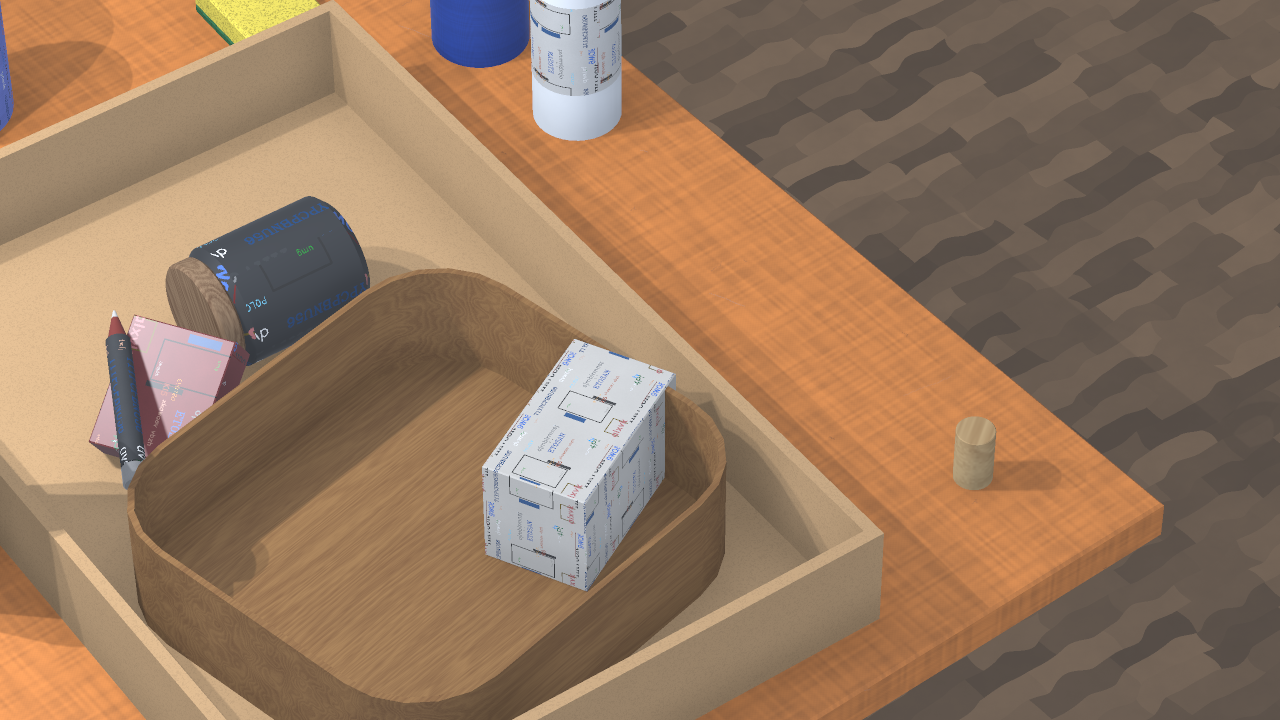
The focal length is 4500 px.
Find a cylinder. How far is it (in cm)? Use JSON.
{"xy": [974, 453], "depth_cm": 275.6}
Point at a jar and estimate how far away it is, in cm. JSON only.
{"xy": [270, 278], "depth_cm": 280.6}
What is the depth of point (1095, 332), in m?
3.895
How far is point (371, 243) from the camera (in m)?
2.935
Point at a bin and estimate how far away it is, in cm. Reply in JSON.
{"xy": [380, 520], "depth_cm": 275.4}
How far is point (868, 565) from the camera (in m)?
2.662
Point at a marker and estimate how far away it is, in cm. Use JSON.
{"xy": [124, 400], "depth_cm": 274.2}
